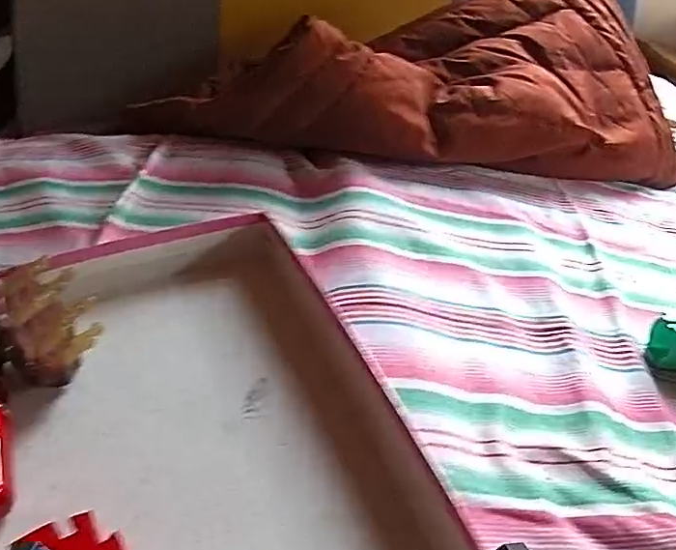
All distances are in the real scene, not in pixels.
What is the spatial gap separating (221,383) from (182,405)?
2.3cm

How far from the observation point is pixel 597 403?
0.298 metres

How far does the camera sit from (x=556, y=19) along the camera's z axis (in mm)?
630

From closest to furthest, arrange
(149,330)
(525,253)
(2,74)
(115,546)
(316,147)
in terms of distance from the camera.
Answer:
(115,546)
(149,330)
(525,253)
(316,147)
(2,74)

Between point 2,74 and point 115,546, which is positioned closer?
point 115,546

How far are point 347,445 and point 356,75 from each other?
0.305 m

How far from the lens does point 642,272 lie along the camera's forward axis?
43.2 centimetres

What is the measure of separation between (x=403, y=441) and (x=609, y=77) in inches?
20.72

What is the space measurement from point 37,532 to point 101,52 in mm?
950

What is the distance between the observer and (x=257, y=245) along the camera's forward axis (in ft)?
1.154

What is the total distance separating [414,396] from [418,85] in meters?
0.308

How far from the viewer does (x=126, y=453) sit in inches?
9.54

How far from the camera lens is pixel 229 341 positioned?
304mm

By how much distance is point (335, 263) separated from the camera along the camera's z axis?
37.4 cm

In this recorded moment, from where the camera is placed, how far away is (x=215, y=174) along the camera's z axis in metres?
0.452

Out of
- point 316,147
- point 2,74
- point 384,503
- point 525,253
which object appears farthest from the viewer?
point 2,74

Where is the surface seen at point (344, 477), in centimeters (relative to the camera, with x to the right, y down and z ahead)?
(0.4, 8.7, 24.5)

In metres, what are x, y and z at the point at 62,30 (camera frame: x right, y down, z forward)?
(-0.466, -0.456, 0.913)

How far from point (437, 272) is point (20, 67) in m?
0.925

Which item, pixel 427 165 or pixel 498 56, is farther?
pixel 498 56

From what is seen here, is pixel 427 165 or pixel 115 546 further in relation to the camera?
pixel 427 165

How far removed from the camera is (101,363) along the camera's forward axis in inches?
11.17

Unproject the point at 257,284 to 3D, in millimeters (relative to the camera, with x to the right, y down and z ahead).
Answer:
(-46, 5, 341)
